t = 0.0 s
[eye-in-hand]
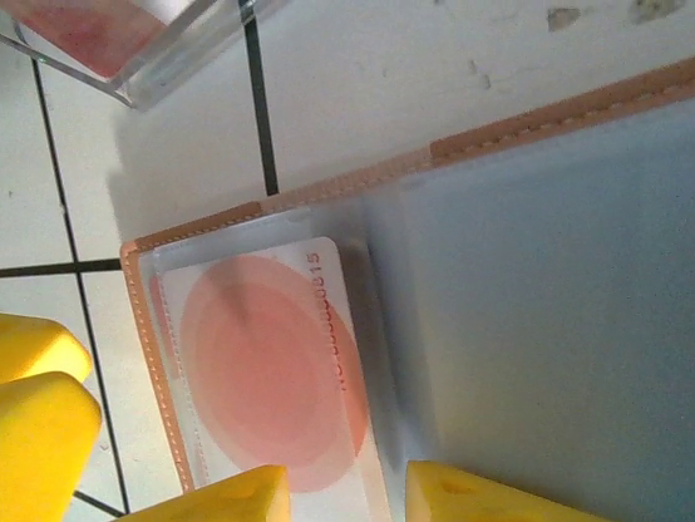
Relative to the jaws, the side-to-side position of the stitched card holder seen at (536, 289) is three centimetres to the right.
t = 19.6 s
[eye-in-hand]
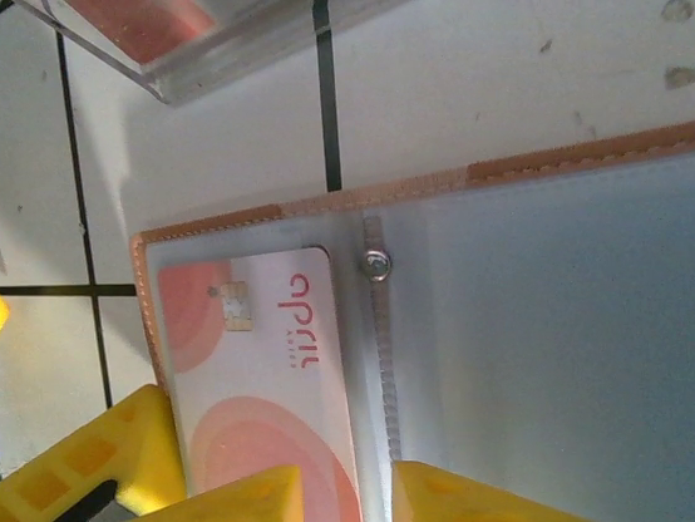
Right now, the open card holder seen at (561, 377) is four centimetres from the gripper tips.
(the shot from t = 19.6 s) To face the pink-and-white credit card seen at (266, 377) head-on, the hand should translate two centimetres to the left and one centimetre up.
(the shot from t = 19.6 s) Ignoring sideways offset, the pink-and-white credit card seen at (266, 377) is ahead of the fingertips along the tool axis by three centimetres.
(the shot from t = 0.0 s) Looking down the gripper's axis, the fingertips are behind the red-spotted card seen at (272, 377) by two centimetres.
